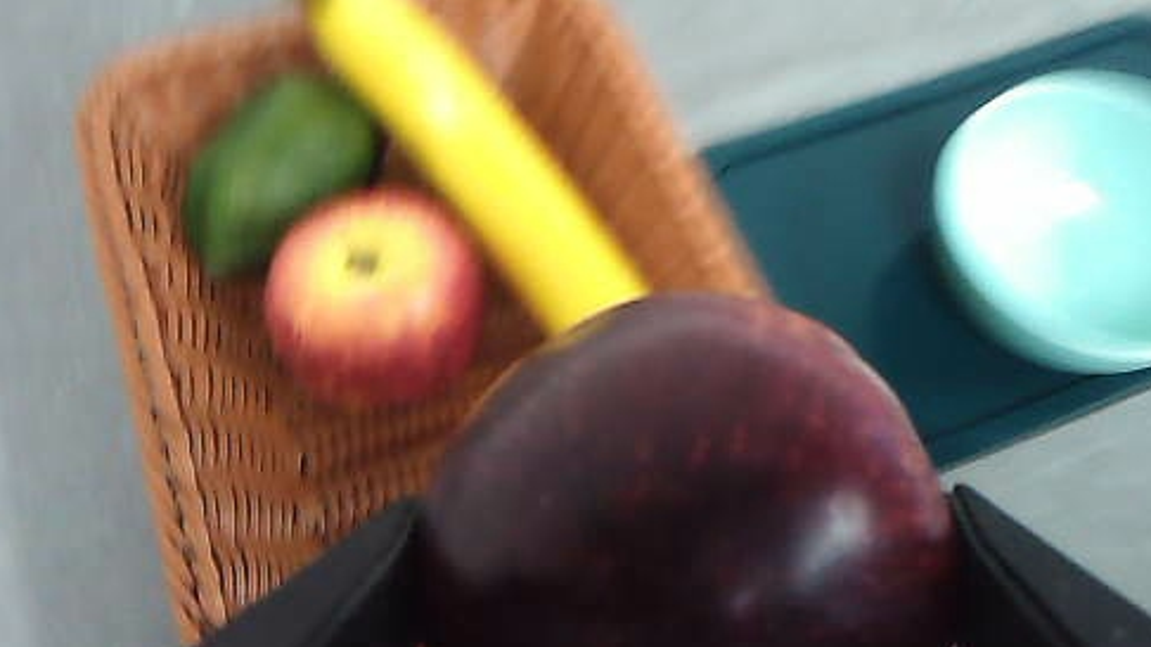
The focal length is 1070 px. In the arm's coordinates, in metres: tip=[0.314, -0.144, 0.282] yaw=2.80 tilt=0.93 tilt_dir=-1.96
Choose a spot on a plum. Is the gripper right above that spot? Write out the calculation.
Plum: pixel (695, 560)
Going straight down, the gripper lands at: (698, 523)
Offset right in the picture: about -0.002 m
Offset up in the picture: about -0.012 m
Picture right, in the arm's axes = (cos(yaw), sin(yaw)) = (cos(2.80), sin(2.80)) = (-0.942, 0.335)
Picture up, in the arm's axes = (-sin(yaw), cos(yaw)) = (-0.335, -0.942)
Move = offset right * picture right + offset up * picture up = -0.002 * (-0.942, 0.335) + (-0.012) * (-0.335, -0.942) = (0.006, 0.011) m
Target = tip + move = (0.314, -0.144) + (0.006, 0.011) = (0.320, -0.133) m
Length of the move = sqrt(0.006^2 + 0.011^2) = 0.013 m
Lined up (within 0.02 m)? 0.013 < 0.02, so yes
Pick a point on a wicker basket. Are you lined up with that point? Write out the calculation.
Wicker basket: pixel (155, 408)
Going straight down, the gripper lands at: (698, 523)
Offset right in the picture: about -0.154 m
Offset up in the picture: about 0.101 m
Picture right, in the arm's axes = (cos(yaw), sin(yaw)) = (cos(2.80), sin(2.80)) = (-0.942, 0.335)
Picture up, in the arm's axes = (-sin(yaw), cos(yaw)) = (-0.335, -0.942)
Move = offset right * picture right + offset up * picture up = -0.154 * (-0.942, 0.335) + 0.101 * (-0.335, -0.942) = (0.111, -0.147) m
Target = tip + move = (0.314, -0.144) + (0.111, -0.147) = (0.425, -0.291) m
Length of the move = sqrt(0.111^2 + (-0.147)^2) = 0.184 m
Lined up (within 0.02 m)? 0.184 >= 0.02, so no
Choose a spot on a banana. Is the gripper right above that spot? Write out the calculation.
Banana: pixel (472, 148)
Going straight down, the gripper lands at: (698, 523)
Offset right in the picture: about -0.067 m
Offset up in the picture: about 0.201 m
Picture right, in the arm's axes = (cos(yaw), sin(yaw)) = (cos(2.80), sin(2.80)) = (-0.942, 0.335)
Picture up, in the arm's axes = (-sin(yaw), cos(yaw)) = (-0.335, -0.942)
Move = offset right * picture right + offset up * picture up = -0.067 * (-0.942, 0.335) + 0.201 * (-0.335, -0.942) = (-0.004, -0.212) m
Target = tip + move = (0.314, -0.144) + (-0.004, -0.212) = (0.310, -0.356) m
Length of the move = sqrt((-0.004)^2 + (-0.212)^2) = 0.212 m
Lined up (within 0.02 m)? 0.212 >= 0.02, so no
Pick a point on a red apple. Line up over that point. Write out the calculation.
Red apple: pixel (370, 295)
Going straight down, the gripper lands at: (698, 523)
Offset right in the picture: about -0.091 m
Offset up in the picture: about 0.132 m
Picture right, in the arm's axes = (cos(yaw), sin(yaw)) = (cos(2.80), sin(2.80)) = (-0.942, 0.335)
Picture up, in the arm's axes = (-sin(yaw), cos(yaw)) = (-0.335, -0.942)
Move = offset right * picture right + offset up * picture up = -0.091 * (-0.942, 0.335) + 0.132 * (-0.335, -0.942) = (0.042, -0.155) m
Target = tip + move = (0.314, -0.144) + (0.042, -0.155) = (0.356, -0.299) m
Length of the move = sqrt(0.042^2 + (-0.155)^2) = 0.161 m
Lined up before moving (within 0.02 m)? 0.161 >= 0.02, so no
